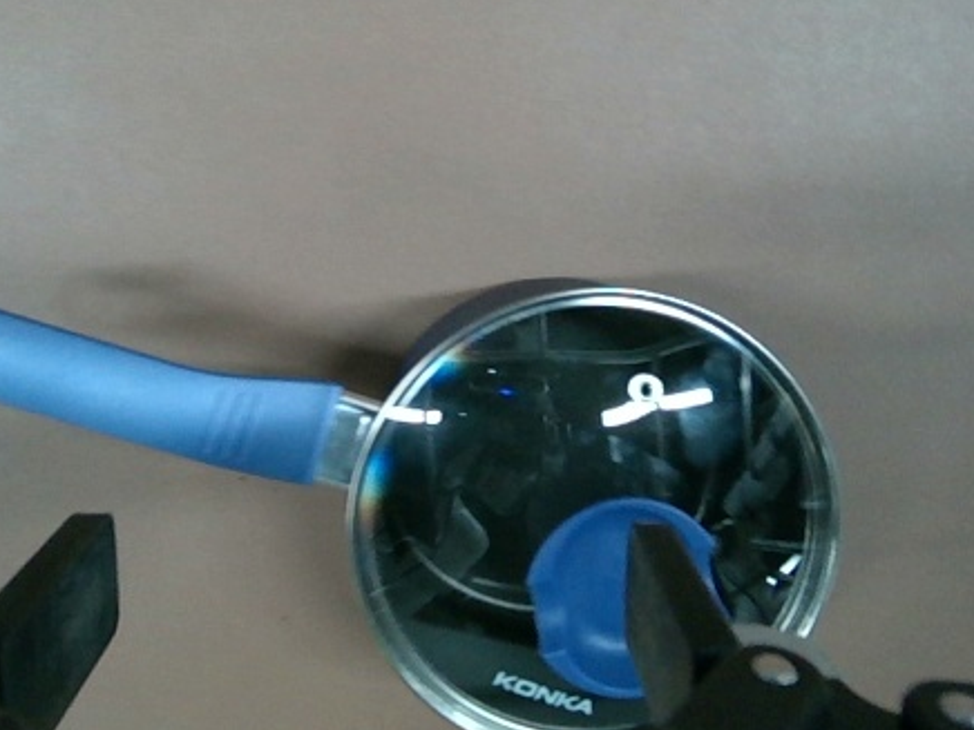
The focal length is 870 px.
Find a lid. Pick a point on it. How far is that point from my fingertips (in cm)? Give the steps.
Where the fingertips would meet: pixel (372, 571), depth ≈ 16.4 cm
Lid: pixel (566, 402), depth ≈ 32.9 cm
Ahead = object depth - fingertip depth = 32.9 - 16.4 = 16.5 cm
Right of the fingertips ≈ 6.3 cm
Down from the fingertips ≈ -0.2 cm
Straight-line distance = √(ahead² + right² + down²) = √(16.5² + 6.3² + (-0.2)²) = 17.7 cm
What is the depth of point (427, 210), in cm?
37.5
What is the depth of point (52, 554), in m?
0.132
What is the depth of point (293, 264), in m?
0.376
